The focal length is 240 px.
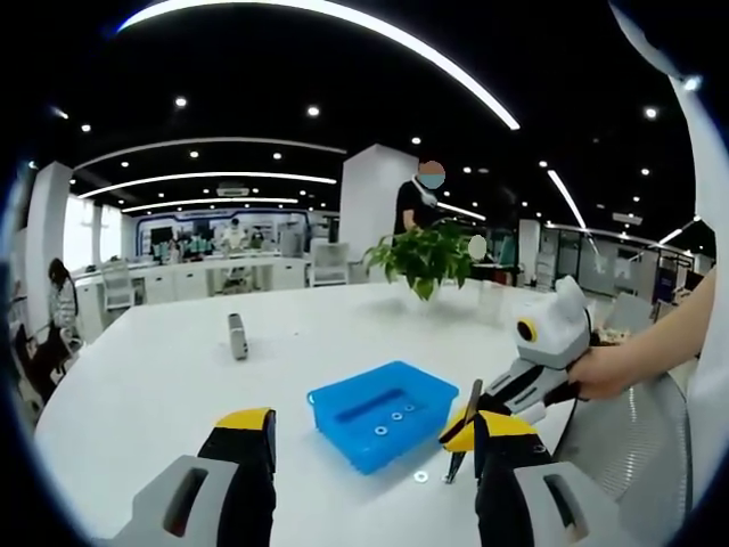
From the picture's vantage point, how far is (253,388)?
345mm

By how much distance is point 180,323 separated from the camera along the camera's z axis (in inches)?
22.19

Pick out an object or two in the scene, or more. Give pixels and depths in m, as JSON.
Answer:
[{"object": "loose washer", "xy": [422, 476], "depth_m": 0.205}, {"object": "blue container", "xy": [362, 455], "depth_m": 0.194}]

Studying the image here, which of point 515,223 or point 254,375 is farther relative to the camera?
point 515,223

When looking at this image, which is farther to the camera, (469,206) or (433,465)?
(469,206)

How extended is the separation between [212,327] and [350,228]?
124.75 inches

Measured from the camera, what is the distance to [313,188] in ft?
16.29

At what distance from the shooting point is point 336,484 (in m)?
0.19

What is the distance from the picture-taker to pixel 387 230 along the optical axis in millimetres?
3148

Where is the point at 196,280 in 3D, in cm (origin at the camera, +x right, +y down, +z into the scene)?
(-186.9, -15.4, 196.6)

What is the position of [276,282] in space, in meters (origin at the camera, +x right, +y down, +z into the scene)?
(-1.153, -0.156, 2.567)

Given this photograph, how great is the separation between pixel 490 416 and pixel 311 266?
116.77 inches

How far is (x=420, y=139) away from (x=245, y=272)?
3792 millimetres

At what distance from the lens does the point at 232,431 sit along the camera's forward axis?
7.3 cm

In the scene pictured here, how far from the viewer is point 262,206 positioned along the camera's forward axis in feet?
15.75

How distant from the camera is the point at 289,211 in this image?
4.95 metres

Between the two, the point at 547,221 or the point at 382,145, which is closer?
the point at 382,145

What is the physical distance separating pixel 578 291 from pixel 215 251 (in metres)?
5.48
